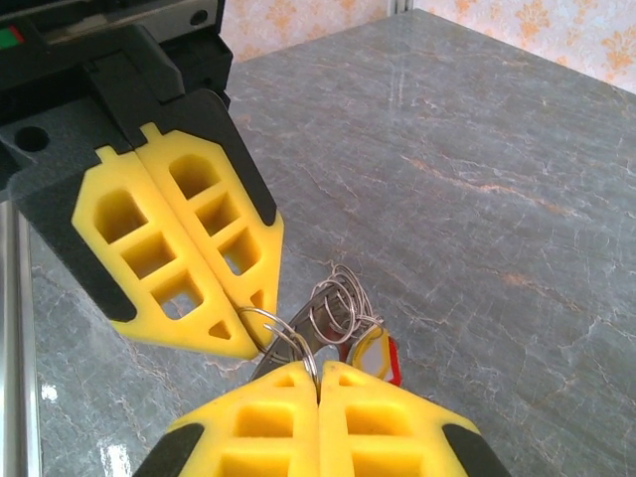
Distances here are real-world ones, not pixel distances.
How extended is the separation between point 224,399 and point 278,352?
1.68 inches

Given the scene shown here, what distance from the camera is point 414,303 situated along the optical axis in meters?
0.308

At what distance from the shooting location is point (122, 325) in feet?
0.288

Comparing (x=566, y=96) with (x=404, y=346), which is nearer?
(x=404, y=346)

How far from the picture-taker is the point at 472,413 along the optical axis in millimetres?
249

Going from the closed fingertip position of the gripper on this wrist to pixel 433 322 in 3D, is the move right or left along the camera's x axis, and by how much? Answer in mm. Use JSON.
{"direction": "right", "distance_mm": 85}

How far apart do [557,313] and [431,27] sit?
575mm

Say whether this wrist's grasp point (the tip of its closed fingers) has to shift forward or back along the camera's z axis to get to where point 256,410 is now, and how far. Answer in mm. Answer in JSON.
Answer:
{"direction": "back", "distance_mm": 22}

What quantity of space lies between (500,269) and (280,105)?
1.175 feet

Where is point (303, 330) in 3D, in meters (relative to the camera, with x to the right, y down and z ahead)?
(-0.006, 0.032, 0.131)

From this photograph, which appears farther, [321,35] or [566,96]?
[321,35]

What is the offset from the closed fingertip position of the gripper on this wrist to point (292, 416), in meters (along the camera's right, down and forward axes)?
(-0.006, -0.002, -0.023)

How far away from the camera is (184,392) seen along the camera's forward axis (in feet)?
0.898

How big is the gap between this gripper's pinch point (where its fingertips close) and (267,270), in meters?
0.033

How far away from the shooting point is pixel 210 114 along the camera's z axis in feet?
0.329

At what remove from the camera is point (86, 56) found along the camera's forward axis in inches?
3.46

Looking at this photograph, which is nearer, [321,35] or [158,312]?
[158,312]

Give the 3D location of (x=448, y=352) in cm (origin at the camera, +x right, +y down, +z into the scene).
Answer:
(9.1, 8.4, 27.8)

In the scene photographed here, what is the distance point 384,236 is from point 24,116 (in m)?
0.299

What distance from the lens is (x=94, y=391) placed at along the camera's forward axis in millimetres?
279

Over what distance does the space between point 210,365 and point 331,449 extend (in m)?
0.251

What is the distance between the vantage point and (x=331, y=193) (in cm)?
40.3

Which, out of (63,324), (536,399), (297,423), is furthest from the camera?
(63,324)

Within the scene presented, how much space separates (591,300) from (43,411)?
413 millimetres

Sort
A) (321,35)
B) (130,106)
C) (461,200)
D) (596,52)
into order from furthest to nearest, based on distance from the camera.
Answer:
(321,35)
(596,52)
(461,200)
(130,106)

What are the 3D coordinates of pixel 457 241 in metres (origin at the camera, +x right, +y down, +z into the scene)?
(0.121, 0.006, 0.346)

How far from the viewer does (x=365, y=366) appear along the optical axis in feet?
0.498
